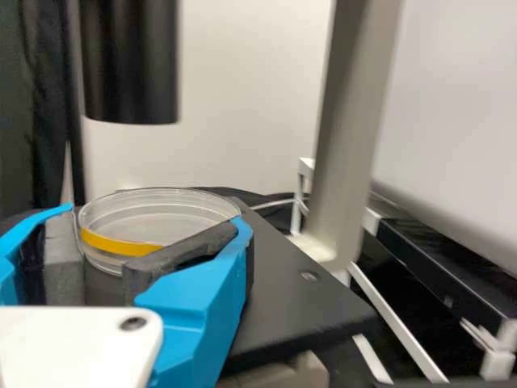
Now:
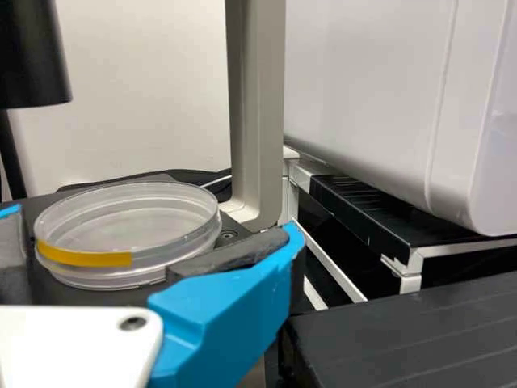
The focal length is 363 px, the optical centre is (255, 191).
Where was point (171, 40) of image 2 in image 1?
[242, 63]
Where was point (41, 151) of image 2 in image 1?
[105, 155]
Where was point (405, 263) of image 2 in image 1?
[494, 335]
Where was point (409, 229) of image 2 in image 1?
[498, 295]
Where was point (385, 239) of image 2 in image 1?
[471, 303]
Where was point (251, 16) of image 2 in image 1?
[359, 55]
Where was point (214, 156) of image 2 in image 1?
[266, 179]
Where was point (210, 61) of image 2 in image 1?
[275, 87]
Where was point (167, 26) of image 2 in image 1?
[240, 50]
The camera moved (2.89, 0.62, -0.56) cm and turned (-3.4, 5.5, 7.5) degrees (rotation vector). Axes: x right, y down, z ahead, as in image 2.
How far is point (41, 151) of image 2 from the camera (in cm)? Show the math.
In image 1: (105, 155)
Lens distortion: small
Without the rotation = (105, 155) rotated by (3.4, -5.5, -7.5) degrees = (56, 154)
Parallax in x = 56 − 41 = 15 px
Pixels from centre = 56 − 255 = -199 px
Depth = (focal length × move right − pixels from centre × move ahead) ÷ parallax = (363 × 2.89 − (-199) × (-0.56)) ÷ 15 = (1049.07 − 111.44) ÷ 15 = 937.63 ÷ 15 = 62.5 cm
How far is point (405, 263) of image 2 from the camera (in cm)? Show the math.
In image 1: (494, 335)
Lens distortion: small
Without the rotation = (494, 335) rotated by (3.4, -5.5, -7.5) degrees = (457, 276)
Parallax in x = 457 − 405 = 52 px
Pixels from centre = 457 − 255 = 202 px
Depth = (focal length × move right − pixels from centre × move ahead) ÷ parallax = (363 × 2.89 − 202 × (-0.56)) ÷ 52 = (1049.07 − (-113.12)) ÷ 52 = 1162.19 ÷ 52 = 22.3 cm
